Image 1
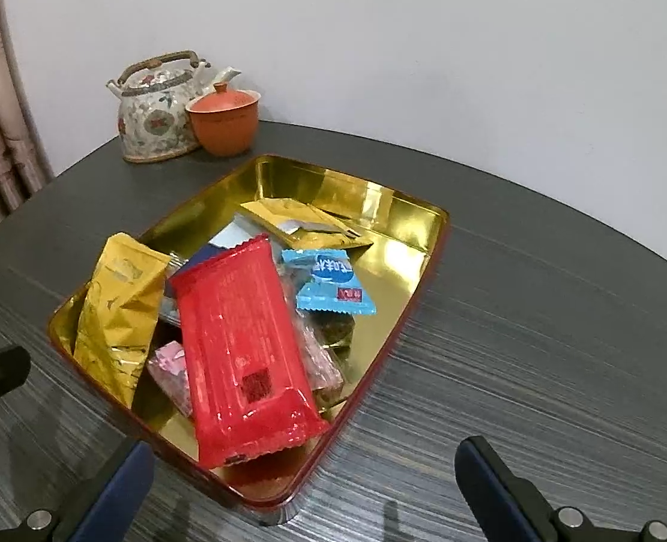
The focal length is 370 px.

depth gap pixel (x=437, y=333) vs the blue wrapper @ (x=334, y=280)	4.4 centimeters
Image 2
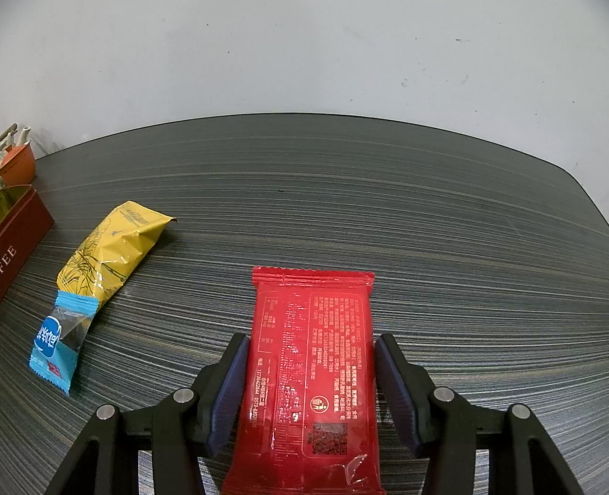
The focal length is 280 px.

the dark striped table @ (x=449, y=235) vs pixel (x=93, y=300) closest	Pixel (x=93, y=300)
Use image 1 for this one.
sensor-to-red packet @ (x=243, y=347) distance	16.8 centimeters
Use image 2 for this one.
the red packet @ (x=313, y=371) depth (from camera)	10.5 centimeters
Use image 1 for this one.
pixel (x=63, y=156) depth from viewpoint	77.3 centimeters
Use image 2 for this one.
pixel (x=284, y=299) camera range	13.1 centimeters
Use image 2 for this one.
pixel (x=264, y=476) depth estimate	7.3 centimeters
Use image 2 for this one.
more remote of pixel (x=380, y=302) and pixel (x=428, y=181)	Pixel (x=428, y=181)
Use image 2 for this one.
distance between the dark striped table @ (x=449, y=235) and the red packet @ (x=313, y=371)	14.0 centimeters
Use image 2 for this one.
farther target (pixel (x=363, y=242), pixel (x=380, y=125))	Pixel (x=380, y=125)
